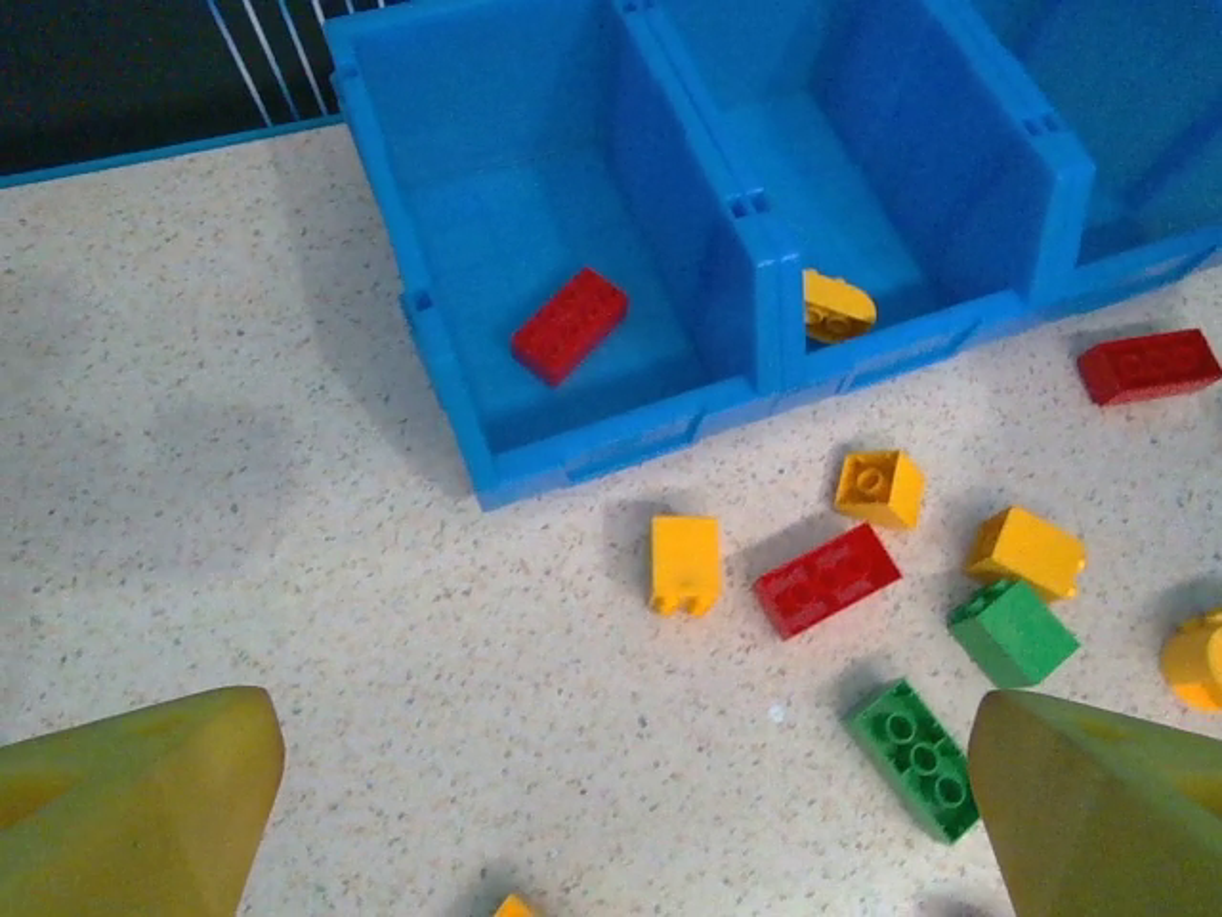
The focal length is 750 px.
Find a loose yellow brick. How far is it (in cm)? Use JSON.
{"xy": [684, 564], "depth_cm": 34.7}
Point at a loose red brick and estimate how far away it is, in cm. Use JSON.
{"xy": [825, 579], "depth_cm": 35.7}
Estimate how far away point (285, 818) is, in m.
0.329
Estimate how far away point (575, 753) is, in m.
0.343
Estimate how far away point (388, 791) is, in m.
0.335
